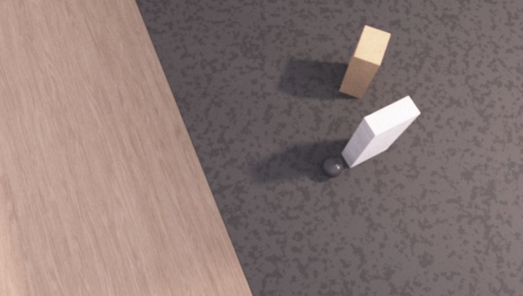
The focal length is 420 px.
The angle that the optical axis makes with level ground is 72 degrees.
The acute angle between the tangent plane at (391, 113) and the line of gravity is 90 degrees.
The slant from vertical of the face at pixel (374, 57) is 90 degrees.
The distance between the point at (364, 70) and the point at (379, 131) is 156 mm.
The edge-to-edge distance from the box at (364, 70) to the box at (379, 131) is 79 mm.
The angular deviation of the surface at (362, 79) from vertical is 0 degrees.
